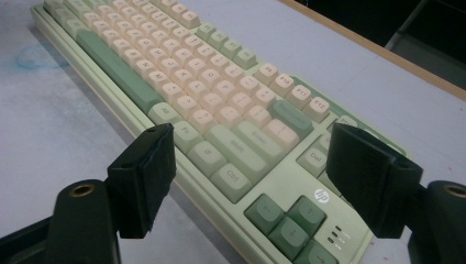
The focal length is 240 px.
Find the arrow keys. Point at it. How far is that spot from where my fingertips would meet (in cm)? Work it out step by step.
Where the fingertips would meet: at (251, 145), depth: about 11.2 cm
Arrow keys: at (286, 219), depth: about 14.1 cm
Ahead = object depth - fingertip depth = 14.1 - 11.2 = 2.9 cm
Right of the fingertips: about 2.3 cm
Down from the fingertips: about 4.5 cm
Distance = sqrt(ahead^2 + right^2 + down^2) = sqrt(2.9^2 + 2.3^2 + 4.5^2) = 5.8 cm
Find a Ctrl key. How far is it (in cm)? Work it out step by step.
Position in the image: (231, 178)
Opposite edges: (218, 169), (244, 195)
Apparent size = sqrt((244 - 218)^2 + (195 - 169)^2) = 37 px
True size: about 2.3 cm
Distance = focal length * true size / apparent size = 240 * 2.3 / 37 = 14.9 cm
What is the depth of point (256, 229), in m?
0.140
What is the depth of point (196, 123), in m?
0.176
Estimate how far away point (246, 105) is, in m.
0.194
